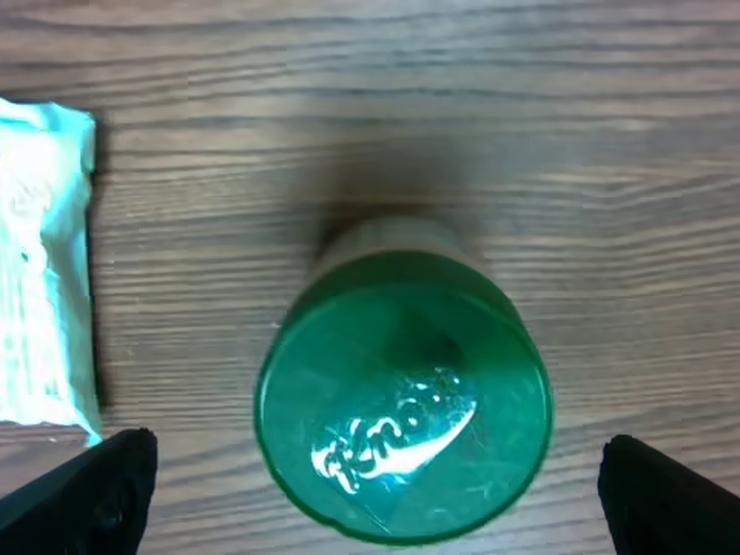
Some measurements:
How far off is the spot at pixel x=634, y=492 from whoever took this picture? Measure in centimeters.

about 8.2 centimeters

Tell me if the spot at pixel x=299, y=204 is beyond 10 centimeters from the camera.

yes

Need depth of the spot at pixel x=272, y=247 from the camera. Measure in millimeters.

about 185 millimeters

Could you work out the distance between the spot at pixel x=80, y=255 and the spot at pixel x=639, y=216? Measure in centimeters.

about 20.1 centimeters

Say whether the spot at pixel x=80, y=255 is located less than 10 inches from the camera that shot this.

yes

